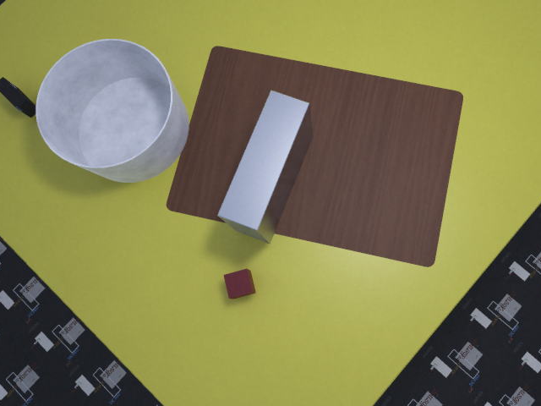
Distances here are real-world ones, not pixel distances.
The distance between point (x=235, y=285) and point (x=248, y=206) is 13.5 centimeters.
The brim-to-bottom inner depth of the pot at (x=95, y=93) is 10.0 centimeters.
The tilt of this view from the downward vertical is 14°.
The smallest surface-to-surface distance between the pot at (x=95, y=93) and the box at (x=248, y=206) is 12.1 centimeters.
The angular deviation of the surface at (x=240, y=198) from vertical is 90°.
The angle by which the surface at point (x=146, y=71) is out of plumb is 4°.
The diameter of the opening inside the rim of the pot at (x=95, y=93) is 18.5 centimeters.
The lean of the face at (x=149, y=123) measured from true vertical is 90°.
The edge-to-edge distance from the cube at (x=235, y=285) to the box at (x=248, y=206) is 4.6 centimeters.
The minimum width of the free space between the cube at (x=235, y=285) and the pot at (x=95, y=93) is 18.9 centimeters.
